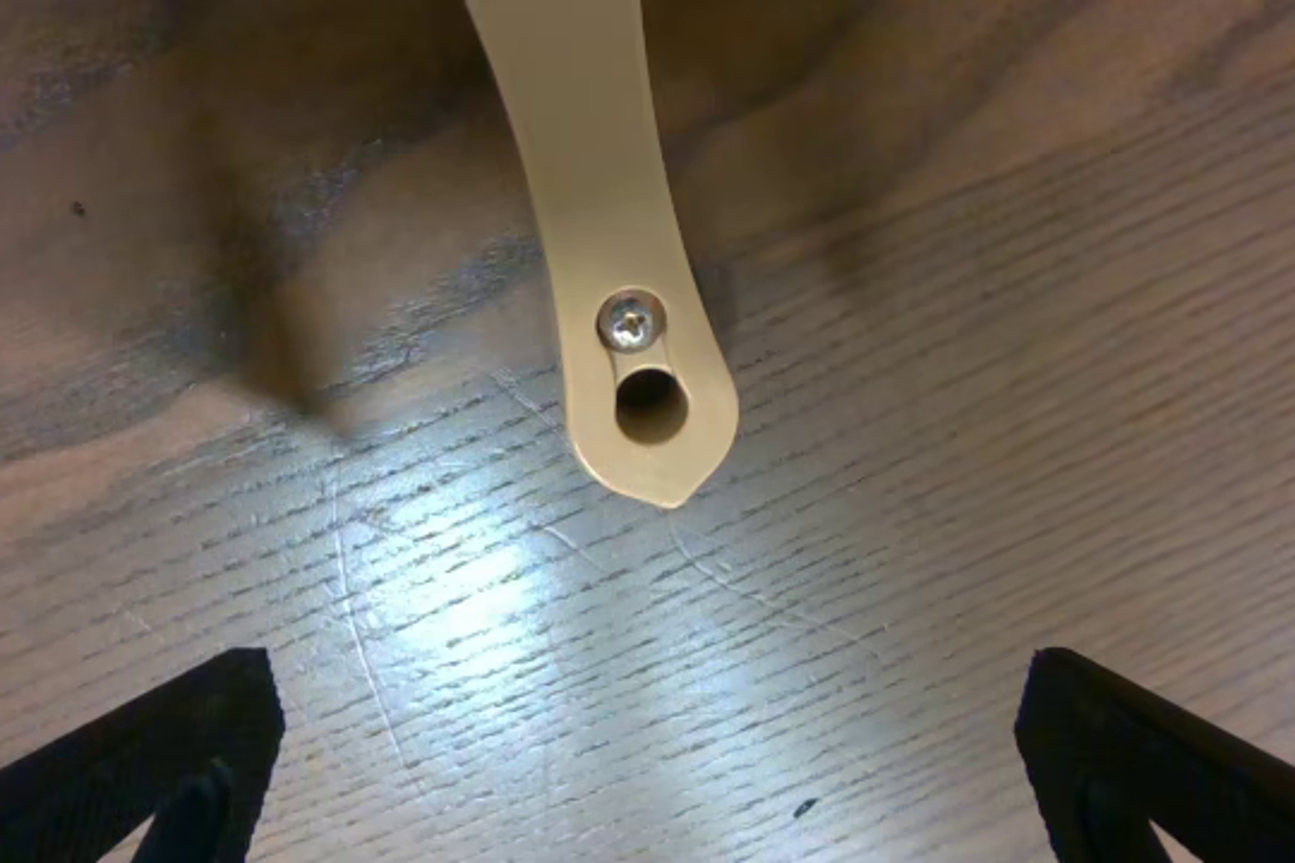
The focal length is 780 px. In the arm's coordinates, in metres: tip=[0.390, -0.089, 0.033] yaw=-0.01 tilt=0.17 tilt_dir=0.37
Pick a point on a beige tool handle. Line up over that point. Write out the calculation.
Beige tool handle: at (653, 408)
Going straight down, the gripper lands at: (603, 539)
Gap right in the image: about 0.007 m
Gap up in the image: about 0.029 m
Image right, in the arm's axes = (cos(yaw), sin(yaw)) = (cos(-0.01), sin(-0.01)) = (1.000, -0.010)
Image up, in the arm's axes = (-sin(yaw), cos(yaw)) = (0.010, 1.000)
Move = gap right * image right + gap up * image up = 0.007 * (1.000, -0.010) + 0.029 * (0.010, 1.000) = (0.007, 0.029) m
Target = tip + move = (0.390, -0.089) + (0.007, 0.029) = (0.397, -0.060) m
Distance to move = sqrt(0.007^2 + 0.029^2) = 0.030 m
Lined up before moving (within 0.02 m)? 0.030 >= 0.02, so no
